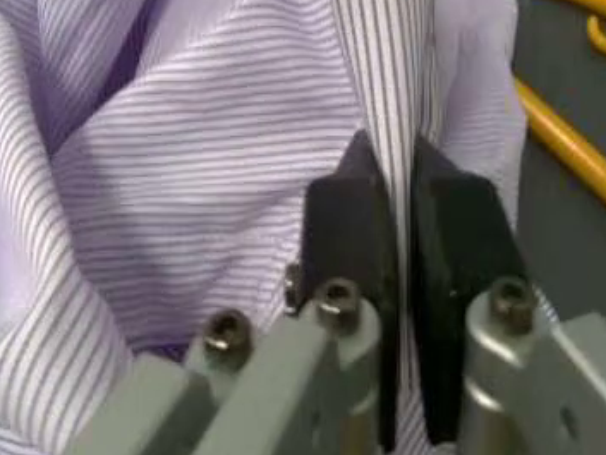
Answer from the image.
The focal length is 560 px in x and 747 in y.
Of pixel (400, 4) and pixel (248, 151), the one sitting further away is pixel (248, 151).
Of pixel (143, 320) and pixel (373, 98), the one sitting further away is pixel (143, 320).
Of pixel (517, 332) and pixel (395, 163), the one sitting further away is pixel (395, 163).
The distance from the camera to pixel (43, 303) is 5.0 inches.
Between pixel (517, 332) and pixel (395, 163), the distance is 1.7 inches.
